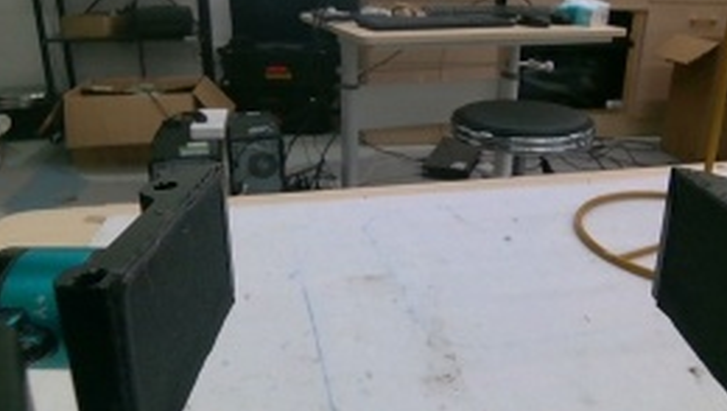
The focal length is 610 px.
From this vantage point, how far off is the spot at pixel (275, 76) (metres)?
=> 2.86 meters.
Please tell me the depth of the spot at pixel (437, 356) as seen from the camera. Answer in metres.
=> 0.29 meters.
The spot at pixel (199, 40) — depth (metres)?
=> 2.99 meters.
